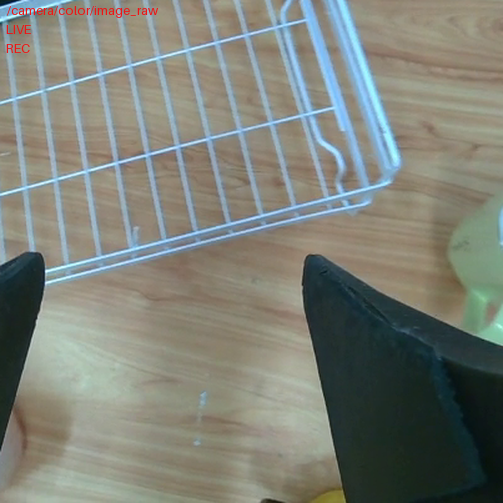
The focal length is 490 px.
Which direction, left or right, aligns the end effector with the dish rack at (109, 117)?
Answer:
Left
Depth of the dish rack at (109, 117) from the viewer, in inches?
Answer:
18.1 in
